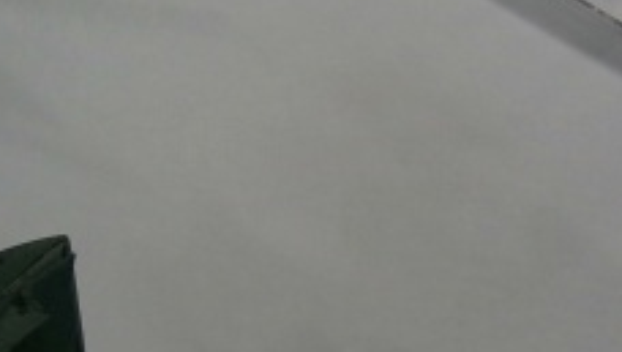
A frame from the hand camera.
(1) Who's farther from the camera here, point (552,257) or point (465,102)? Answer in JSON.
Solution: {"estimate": "point (465,102)"}
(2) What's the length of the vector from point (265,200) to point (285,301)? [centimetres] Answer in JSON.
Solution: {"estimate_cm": 3.7}
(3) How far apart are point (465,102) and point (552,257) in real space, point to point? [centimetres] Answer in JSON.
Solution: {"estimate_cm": 6.7}
